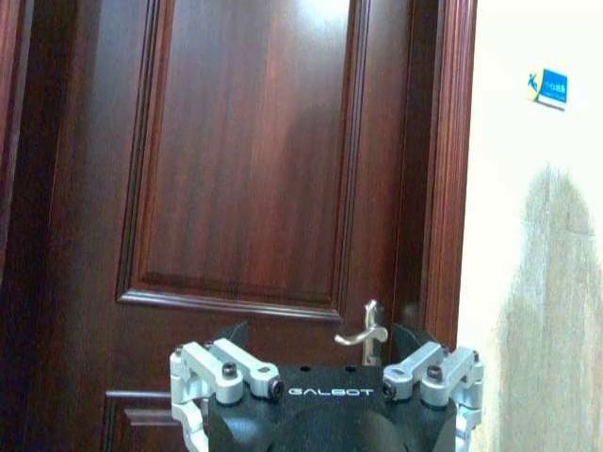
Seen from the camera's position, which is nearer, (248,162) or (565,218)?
(248,162)

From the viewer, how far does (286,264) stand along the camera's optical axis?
2.088 ft

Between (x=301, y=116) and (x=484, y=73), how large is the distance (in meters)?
0.400

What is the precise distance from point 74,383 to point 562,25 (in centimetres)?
116.9

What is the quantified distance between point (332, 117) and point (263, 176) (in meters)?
0.183

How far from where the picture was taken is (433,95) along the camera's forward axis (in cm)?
62.7

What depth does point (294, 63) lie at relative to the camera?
0.656m

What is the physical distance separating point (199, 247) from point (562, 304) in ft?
2.627

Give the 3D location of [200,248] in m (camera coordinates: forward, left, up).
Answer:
(0.597, 0.207, -0.027)

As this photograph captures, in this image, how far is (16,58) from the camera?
1.459 ft

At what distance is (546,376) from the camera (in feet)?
2.204

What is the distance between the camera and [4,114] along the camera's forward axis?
43.5cm

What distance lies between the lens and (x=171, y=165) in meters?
0.590

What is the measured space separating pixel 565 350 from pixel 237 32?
35.18 inches

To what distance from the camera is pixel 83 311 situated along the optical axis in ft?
1.783

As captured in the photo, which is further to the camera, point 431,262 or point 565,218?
point 565,218

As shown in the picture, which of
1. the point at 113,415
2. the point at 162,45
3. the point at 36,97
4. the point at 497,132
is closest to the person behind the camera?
the point at 36,97

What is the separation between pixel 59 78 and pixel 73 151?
3.61 inches

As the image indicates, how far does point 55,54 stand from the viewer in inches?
19.82

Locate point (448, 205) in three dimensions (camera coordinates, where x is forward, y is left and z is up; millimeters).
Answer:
(600, -281, 35)

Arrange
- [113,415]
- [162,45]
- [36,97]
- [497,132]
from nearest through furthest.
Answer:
1. [36,97]
2. [113,415]
3. [162,45]
4. [497,132]

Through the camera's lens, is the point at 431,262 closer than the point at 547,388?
Yes

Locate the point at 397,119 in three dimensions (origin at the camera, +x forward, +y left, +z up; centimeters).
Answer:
(70.8, -21.3, 19.3)
